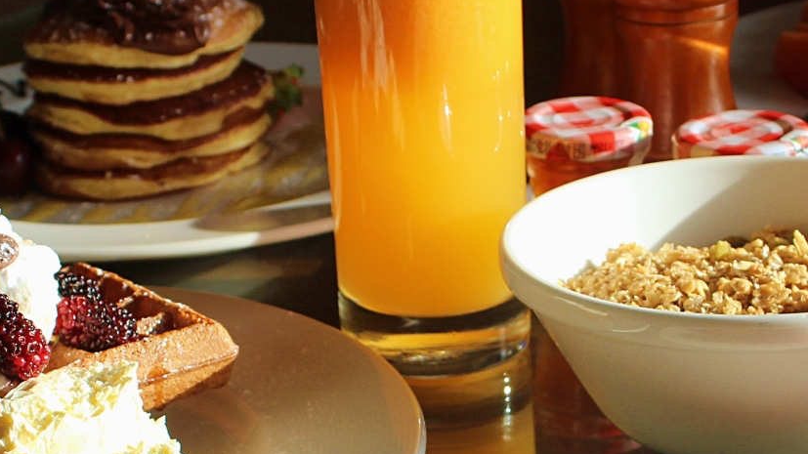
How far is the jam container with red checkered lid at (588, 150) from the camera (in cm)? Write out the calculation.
Edge pixels: (526, 155), (650, 116)
Physical size ≈ 4.3 cm
Apparent size = sqrt((650 - 526)^2 + (155 - 116)^2) = 130 px
Focal length ≈ 2430 px
Depth = focal length * physical size / apparent size = 2430 * 4.3 / 130 = 80.4 cm
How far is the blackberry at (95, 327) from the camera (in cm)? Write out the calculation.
Edge pixels: (57, 316), (137, 336)
Physical size ≈ 2.5 cm
Apparent size = sqrt((137 - 57)^2 + (336 - 316)^2) = 82 px
Depth = focal length * physical size / apparent size = 2430 * 2.5 / 82 = 74.1 cm
